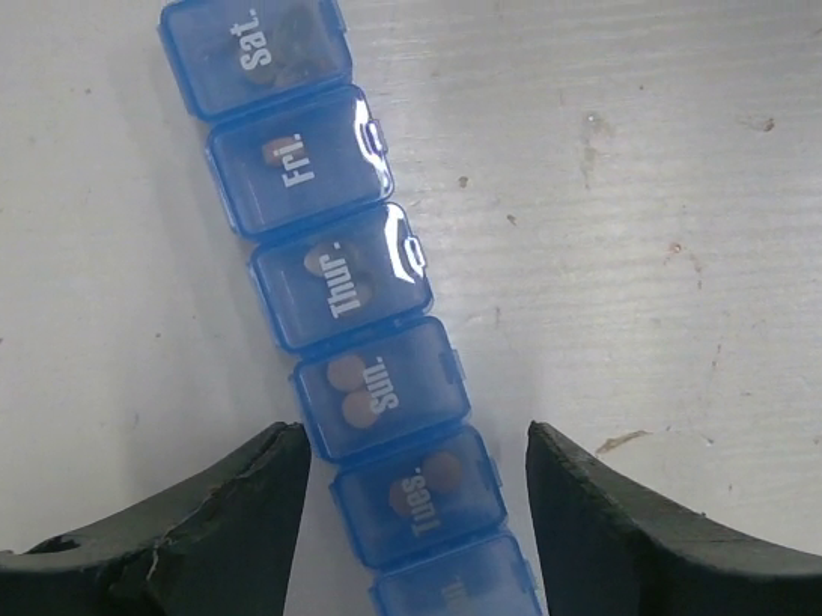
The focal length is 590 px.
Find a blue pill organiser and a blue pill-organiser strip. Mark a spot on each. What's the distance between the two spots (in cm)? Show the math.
Blue pill organiser: at (345, 277), depth ~ 13.9 cm
Blue pill-organiser strip: at (261, 67), depth ~ 13.2 cm
Difference across the image ~ 5.0 cm
Depth difference = 13.9 - 13.2 = 0.7 cm
Straight-line distance = sqrt(difference across the image**2 + depth difference**2) = sqrt(5.0**2 + 0.7**2) = 5.0 cm
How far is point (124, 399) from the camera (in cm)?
15.9
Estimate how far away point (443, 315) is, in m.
0.16
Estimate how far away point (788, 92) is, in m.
0.16
